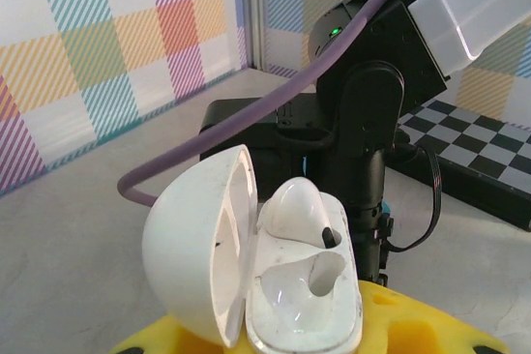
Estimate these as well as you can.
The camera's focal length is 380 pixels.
- length the lid please
No need to be exact.
- 3 cm
- closer one? the lid / the white earbud
- The lid
